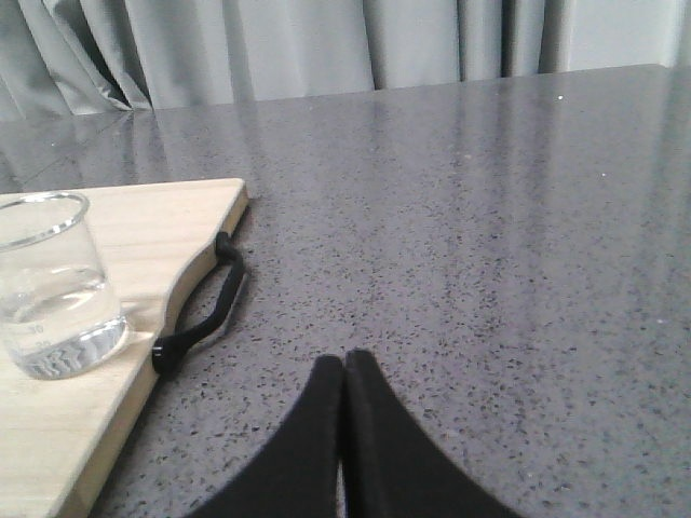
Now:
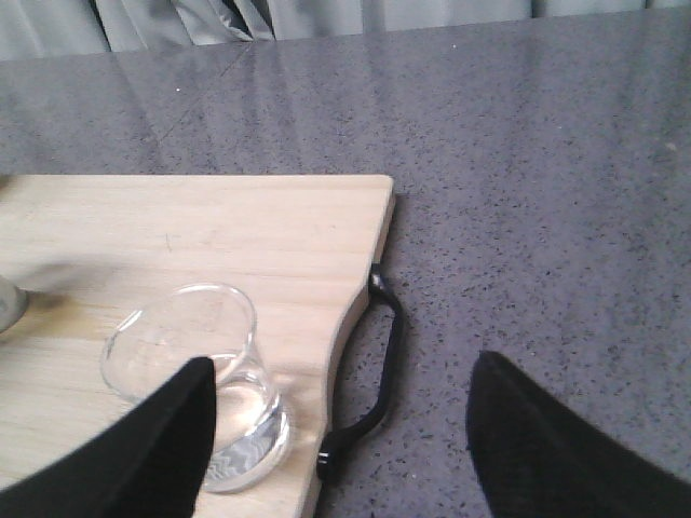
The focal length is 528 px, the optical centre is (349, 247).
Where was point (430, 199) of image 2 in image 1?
[279, 199]
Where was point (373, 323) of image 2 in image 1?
[219, 278]
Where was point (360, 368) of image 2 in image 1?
[204, 306]
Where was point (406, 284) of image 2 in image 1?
[251, 251]
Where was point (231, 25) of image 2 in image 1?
[110, 96]
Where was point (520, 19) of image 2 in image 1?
[366, 91]
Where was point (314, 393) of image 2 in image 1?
[155, 310]
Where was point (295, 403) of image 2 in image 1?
[136, 317]
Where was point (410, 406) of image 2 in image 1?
[245, 323]
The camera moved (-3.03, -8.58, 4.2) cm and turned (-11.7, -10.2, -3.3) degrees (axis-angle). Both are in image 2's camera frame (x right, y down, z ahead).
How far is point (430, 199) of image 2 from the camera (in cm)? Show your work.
Match in image 1: (279, 199)
Lens distortion: small
Without the rotation = (279, 199) rotated by (11.7, 10.2, 3.3) degrees = (379, 86)
Shift in y = 86 - 199 = -113 px
Pixels from centre = 86 - 247 = -161 px
Depth = (focal length · move down - pixels from centre · move ahead) / shift = (528 · (-8.58) - (-161) · 4.2) / (-113) = (-4530.24 - (-676.2)) / (-113) = -3854.04 / (-113) = 34.1 cm
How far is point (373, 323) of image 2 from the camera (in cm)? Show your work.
Match in image 1: (219, 278)
Lens distortion: small
Without the rotation = (219, 278) rotated by (11.7, 10.2, 3.3) degrees = (317, 165)
Shift in y = 165 - 323 = -158 px
Pixels from centre = 165 - 247 = -82 px
Depth = (focal length · move down - pixels from centre · move ahead) / shift = (528 · (-8.58) - (-82) · 4.2) / (-158) = (-4530.24 - (-344.4)) / (-158) = -4185.84 / (-158) = 26.5 cm
